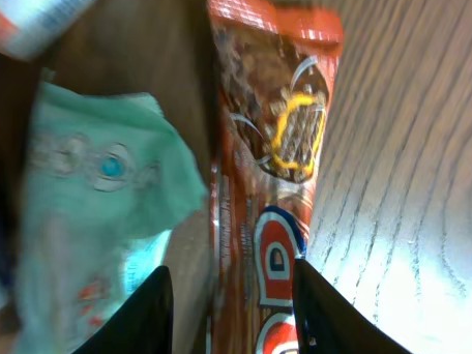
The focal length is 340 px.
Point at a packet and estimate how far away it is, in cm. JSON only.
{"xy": [115, 185], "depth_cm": 9.6}
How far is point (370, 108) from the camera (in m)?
0.137
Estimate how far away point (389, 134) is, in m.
0.138
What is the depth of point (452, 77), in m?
0.136
